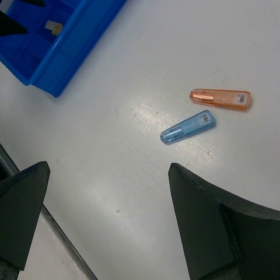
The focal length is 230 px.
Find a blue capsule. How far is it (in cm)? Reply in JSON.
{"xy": [188, 127], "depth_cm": 34.9}
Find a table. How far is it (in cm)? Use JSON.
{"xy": [118, 70], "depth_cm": 44.3}
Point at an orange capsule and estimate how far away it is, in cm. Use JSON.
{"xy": [220, 98], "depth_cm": 33.7}
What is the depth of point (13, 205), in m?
0.102
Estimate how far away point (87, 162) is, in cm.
43.5
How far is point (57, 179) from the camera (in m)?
0.460
